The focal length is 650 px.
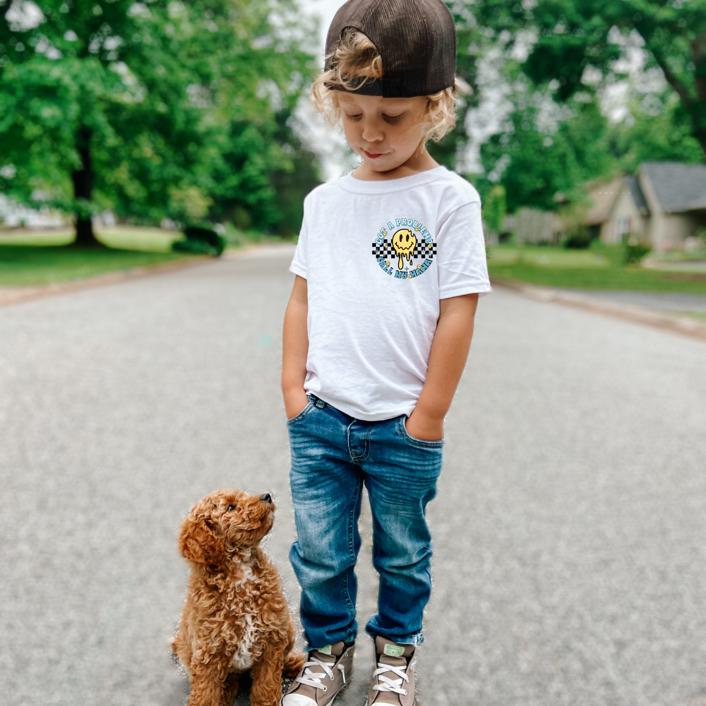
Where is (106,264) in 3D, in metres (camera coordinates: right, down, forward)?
(-6.51, -2.34, 17.20)

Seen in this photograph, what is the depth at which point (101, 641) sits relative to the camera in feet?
7.66

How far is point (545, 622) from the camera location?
8.18 feet

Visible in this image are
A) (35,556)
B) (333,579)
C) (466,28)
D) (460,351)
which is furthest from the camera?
(466,28)

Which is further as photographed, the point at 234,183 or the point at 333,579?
the point at 234,183

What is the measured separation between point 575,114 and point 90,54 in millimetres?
13595

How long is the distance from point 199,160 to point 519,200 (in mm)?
12590

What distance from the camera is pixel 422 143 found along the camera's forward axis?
1.24 metres

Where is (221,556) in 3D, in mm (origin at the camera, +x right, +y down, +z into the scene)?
(-260, 403, 1290)

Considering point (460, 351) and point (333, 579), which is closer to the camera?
point (460, 351)

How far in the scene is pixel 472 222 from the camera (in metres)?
1.25

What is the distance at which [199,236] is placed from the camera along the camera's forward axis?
80.8 feet

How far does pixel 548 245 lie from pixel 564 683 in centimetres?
3748

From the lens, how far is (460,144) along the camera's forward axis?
158cm

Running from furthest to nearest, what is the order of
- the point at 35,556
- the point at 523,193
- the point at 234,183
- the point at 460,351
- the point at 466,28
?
the point at 234,183
the point at 523,193
the point at 466,28
the point at 35,556
the point at 460,351

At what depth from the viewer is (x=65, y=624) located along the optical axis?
2.43 meters

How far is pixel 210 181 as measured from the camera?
21.7 metres

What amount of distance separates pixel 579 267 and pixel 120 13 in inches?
660

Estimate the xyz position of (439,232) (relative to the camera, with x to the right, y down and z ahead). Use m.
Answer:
(0.17, -0.23, 1.25)

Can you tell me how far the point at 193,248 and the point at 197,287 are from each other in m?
12.1

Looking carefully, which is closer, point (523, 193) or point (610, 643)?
point (610, 643)

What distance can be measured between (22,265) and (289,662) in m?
16.8

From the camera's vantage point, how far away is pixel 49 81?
531 inches
